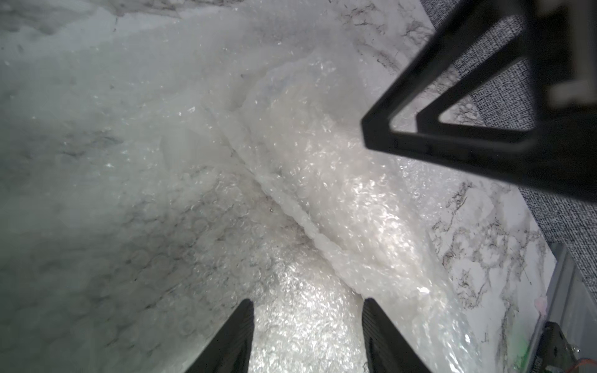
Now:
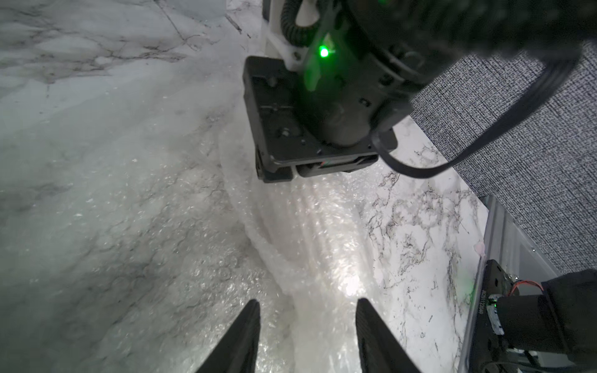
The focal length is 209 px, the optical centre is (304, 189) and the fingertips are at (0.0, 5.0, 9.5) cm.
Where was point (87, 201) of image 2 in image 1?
[138, 160]
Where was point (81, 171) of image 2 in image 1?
[137, 124]
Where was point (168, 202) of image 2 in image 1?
[219, 180]
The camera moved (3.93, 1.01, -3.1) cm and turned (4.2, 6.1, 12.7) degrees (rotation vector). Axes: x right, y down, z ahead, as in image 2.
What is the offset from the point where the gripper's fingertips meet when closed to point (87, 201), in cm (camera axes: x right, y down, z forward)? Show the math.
In image 1: (138, 160)
Lens distortion: small, but non-square pixels can throw off triangulation
Depth by eye ~ 15.8 cm
Right of the camera = (x - centre x) * depth / focal length = (87 - 304) * 15.8 / 209 = -16.4 cm
Down from the camera = (y - centre y) * depth / focal length = (201 - 189) * 15.8 / 209 = 0.9 cm
Offset = (right, down, depth) - fingertips = (-16.4, 0.9, 15.8) - (0.0, 5.0, 9.5) = (-16.4, -4.1, 6.3) cm
Between the fingers? no
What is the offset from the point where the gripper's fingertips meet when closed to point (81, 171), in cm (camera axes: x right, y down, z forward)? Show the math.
In image 1: (137, 124)
Lens distortion: small
Corrected for the turn = (137, 124) rotated by (-4.2, -6.1, -12.7) degrees = (90, 178)
Shift in x = 90 - 81 = 9 px, too small to triangulate
Depth by eye ~ 16.4 cm
Right of the camera = (x - centre x) * depth / focal length = (81 - 304) * 16.4 / 209 = -17.5 cm
Down from the camera = (y - centre y) * depth / focal length = (171 - 189) * 16.4 / 209 = -1.4 cm
Offset = (right, down, depth) - fingertips = (-17.5, -1.4, 16.4) - (0.0, 5.0, 9.5) = (-17.5, -6.4, 6.9) cm
Between the fingers? no
